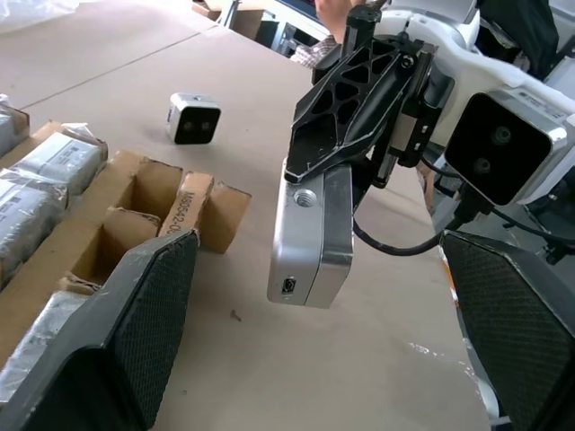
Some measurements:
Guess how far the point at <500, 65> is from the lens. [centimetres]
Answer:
around 14.2 cm
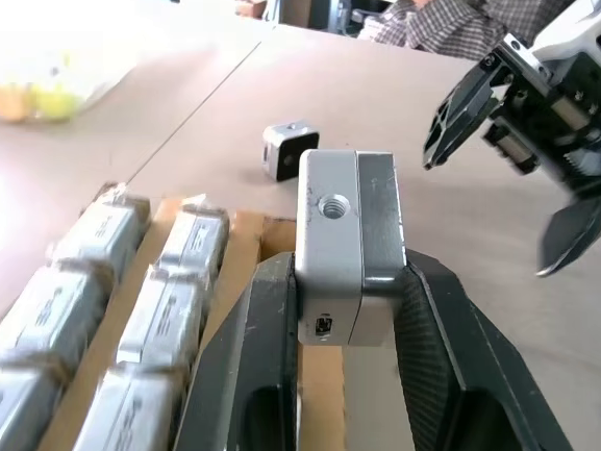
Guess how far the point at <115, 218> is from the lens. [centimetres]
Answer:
around 20.4 cm
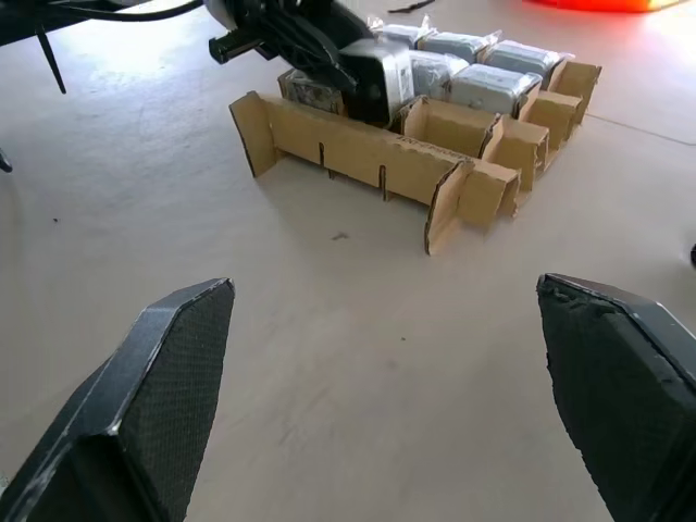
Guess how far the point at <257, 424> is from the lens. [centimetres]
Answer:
around 16.7 cm
